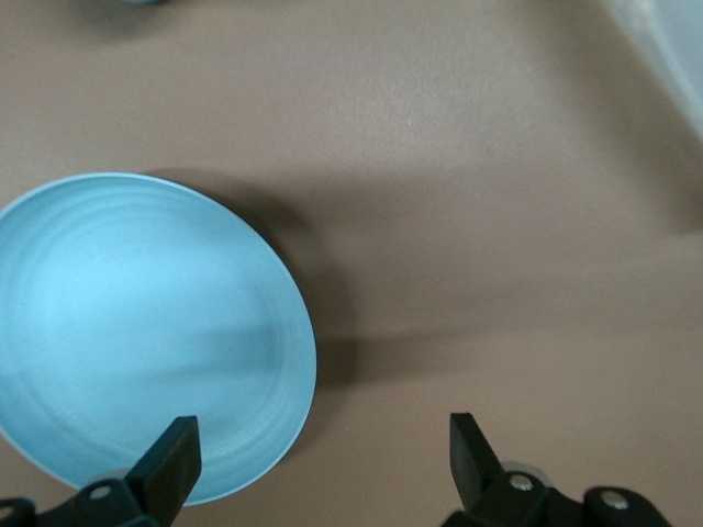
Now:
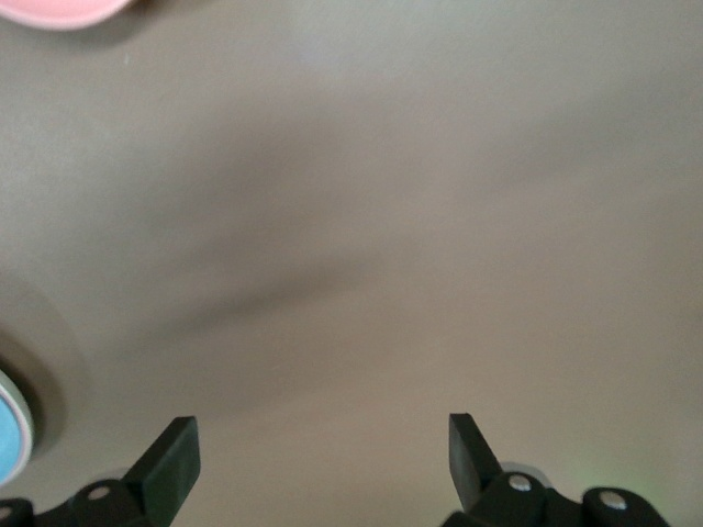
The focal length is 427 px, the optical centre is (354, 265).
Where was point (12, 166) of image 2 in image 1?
out of view
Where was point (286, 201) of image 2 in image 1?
out of view
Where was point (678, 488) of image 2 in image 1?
out of view
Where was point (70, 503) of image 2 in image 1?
on the gripper
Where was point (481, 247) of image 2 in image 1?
hidden
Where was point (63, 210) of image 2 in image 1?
out of view
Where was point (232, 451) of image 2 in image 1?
out of view
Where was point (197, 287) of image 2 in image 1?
out of view
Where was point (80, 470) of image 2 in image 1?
out of view
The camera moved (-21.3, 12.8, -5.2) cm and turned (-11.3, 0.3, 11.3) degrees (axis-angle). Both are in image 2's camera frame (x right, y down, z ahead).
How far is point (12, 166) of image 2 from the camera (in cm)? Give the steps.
In image 1: out of view, so can't triangulate
Depth by eye ~ 31.6 cm
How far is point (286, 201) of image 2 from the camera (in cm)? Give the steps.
In image 1: out of view, so can't triangulate
Depth by eye ~ 33.6 cm
